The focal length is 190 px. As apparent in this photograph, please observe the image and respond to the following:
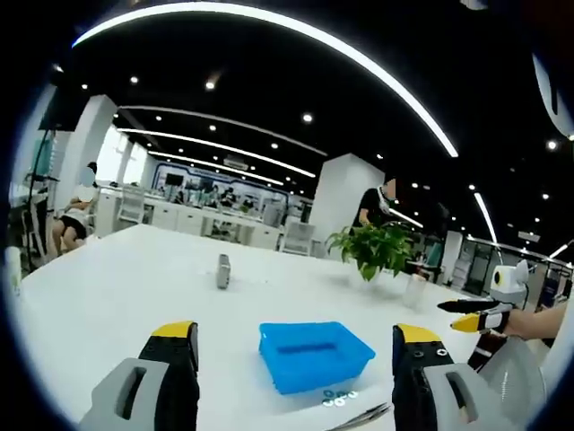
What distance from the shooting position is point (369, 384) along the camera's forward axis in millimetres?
228

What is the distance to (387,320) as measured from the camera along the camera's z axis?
519 millimetres

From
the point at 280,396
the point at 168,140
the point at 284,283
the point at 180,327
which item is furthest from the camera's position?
the point at 168,140

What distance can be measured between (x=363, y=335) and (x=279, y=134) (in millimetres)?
3855

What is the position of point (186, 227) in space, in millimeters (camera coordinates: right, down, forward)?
(-1549, -106, 2298)

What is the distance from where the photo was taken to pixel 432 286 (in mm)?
1244

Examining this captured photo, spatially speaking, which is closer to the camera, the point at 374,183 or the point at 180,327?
the point at 180,327

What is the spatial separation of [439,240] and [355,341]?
1924mm

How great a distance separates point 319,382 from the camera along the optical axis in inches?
8.31

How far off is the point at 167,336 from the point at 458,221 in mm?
6147

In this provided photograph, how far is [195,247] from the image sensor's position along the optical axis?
78.0 centimetres

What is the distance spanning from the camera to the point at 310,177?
198.23 inches

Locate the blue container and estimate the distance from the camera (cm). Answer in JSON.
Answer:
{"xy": [315, 354], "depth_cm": 30.0}

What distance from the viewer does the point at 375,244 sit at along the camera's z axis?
721 mm

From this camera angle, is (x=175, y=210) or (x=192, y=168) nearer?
(x=175, y=210)

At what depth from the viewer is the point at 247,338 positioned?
0.30 metres

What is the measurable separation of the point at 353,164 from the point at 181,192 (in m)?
4.84

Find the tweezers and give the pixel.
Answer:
(364,416)

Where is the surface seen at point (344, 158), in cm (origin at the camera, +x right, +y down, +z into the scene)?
(91.5, -149.4, 339.9)
